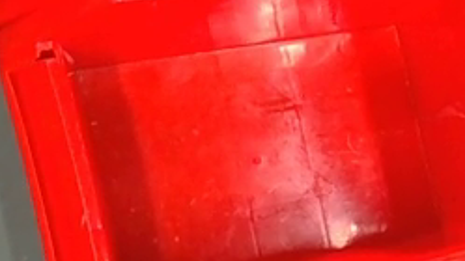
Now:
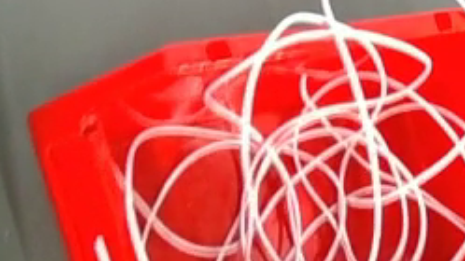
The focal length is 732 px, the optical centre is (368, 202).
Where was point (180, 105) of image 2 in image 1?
out of view
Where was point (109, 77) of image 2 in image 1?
out of view
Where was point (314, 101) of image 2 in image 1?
out of view
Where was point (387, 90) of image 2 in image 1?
out of view
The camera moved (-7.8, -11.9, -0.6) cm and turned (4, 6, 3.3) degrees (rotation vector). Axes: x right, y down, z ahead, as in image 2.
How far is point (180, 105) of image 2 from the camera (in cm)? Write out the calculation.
Match in image 1: out of view, so can't triangulate
Estimated depth: about 26.6 cm
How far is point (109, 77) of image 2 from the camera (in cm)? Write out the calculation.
Match in image 1: out of view, so can't triangulate
Estimated depth: about 23.6 cm
